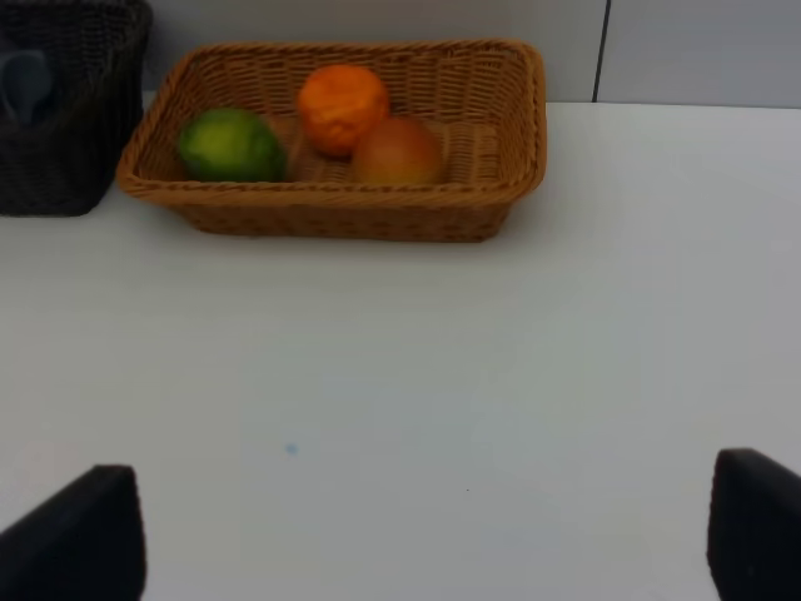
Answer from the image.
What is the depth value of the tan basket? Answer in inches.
21.7 inches.
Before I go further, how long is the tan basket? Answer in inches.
11.8 inches.
